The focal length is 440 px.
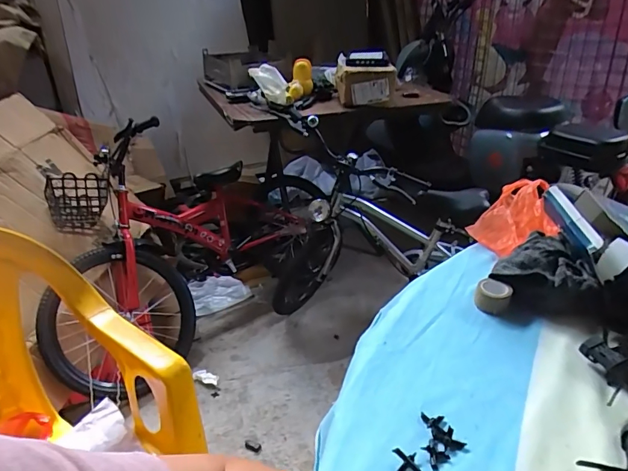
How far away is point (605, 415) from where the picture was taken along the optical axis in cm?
39.1

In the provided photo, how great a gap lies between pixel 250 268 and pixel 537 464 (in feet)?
5.728

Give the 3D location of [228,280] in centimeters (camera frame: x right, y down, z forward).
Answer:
(-39.6, 20.6, 203.3)

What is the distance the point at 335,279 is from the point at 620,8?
6.459ft

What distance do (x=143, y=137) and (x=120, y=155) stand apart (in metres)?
0.611

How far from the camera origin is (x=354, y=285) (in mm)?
2060

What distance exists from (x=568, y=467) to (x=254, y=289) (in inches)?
69.52

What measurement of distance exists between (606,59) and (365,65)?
1.497 m

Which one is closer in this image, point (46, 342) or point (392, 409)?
point (392, 409)

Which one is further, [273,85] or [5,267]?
[273,85]

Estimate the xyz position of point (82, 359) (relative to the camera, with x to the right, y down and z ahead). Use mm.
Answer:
(-741, 396, 1396)

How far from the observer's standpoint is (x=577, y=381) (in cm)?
42.7

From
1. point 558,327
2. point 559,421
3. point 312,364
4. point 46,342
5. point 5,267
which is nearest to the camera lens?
point 559,421

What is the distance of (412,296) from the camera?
1.824 ft

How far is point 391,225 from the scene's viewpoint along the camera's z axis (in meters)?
1.620

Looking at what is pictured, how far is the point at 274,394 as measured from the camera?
1.503 meters

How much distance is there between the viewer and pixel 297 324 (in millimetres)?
1824

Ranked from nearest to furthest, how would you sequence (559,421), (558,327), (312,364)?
1. (559,421)
2. (558,327)
3. (312,364)

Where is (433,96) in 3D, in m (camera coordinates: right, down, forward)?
(0.493, -0.574, 1.850)

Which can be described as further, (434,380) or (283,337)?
(283,337)

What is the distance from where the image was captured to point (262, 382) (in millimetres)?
1539

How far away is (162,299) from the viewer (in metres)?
1.638

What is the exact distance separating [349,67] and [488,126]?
0.806m
